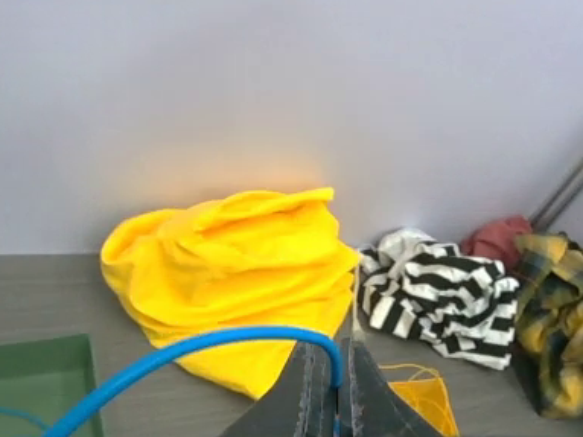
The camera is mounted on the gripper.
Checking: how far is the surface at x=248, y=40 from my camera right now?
The depth at the surface at x=248, y=40 is 60.9 centimeters.
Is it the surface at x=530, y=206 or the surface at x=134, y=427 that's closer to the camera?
In this photo, of the surface at x=530, y=206 and the surface at x=134, y=427, the one closer to the camera is the surface at x=134, y=427.
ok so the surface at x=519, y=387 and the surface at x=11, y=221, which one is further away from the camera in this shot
Out of the surface at x=519, y=387 and the surface at x=11, y=221, the one further from the camera is the surface at x=519, y=387.
